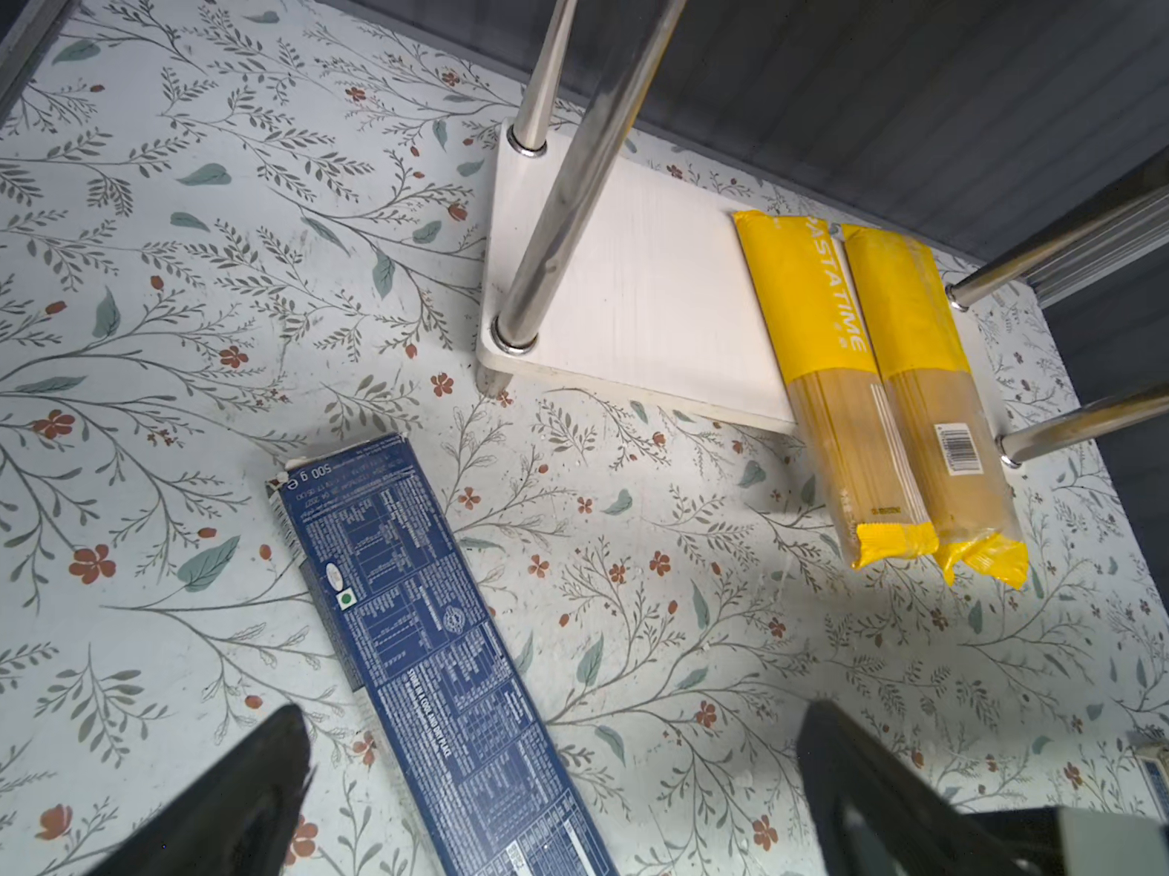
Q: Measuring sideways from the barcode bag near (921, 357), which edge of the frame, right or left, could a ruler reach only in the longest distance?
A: Left
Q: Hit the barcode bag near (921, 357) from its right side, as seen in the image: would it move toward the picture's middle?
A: Yes
